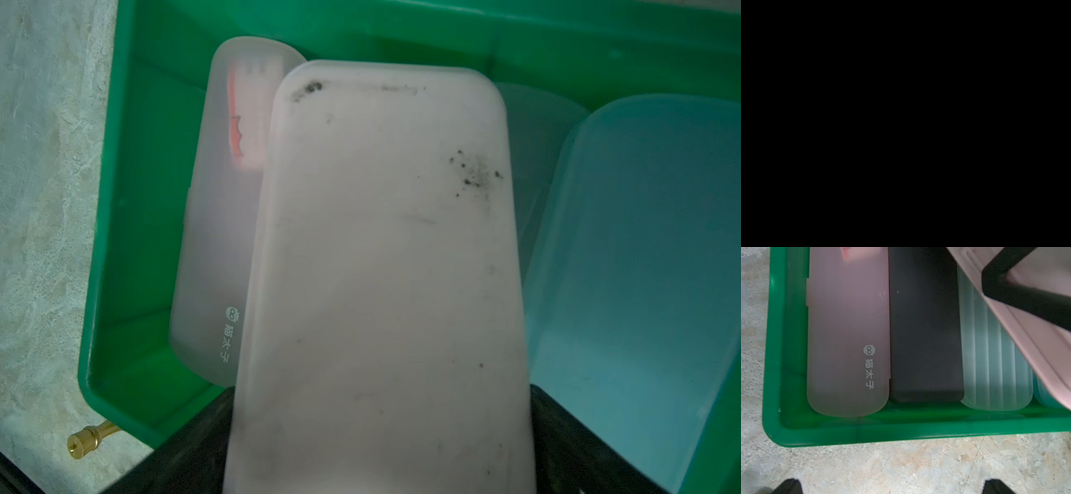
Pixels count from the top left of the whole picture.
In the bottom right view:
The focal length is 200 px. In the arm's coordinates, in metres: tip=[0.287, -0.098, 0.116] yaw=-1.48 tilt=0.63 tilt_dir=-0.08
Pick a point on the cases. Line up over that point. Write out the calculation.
Cases: pixel (993, 364)
Going straight down, the gripper lands at: (879, 444)
Error right in the picture ≈ 0.110 m
Error up in the picture ≈ 0.072 m
Picture right, in the arm's axes = (cos(yaw), sin(yaw)) = (cos(-1.48), sin(-1.48)) = (0.091, -0.996)
Picture up, in the arm's axes = (-sin(yaw), cos(yaw)) = (0.996, 0.091)
Move = error right · picture right + error up · picture up = 0.110 · (0.091, -0.996) + 0.072 · (0.996, 0.091) = (0.082, -0.103) m
Goal = tip + move = (0.287, -0.098) + (0.082, -0.103) = (0.369, -0.201) m
Distance to move = √(0.082² + (-0.103)²) = 0.132 m
Lined up to begin with (within 0.02 m)? 0.132 ≥ 0.02, so no
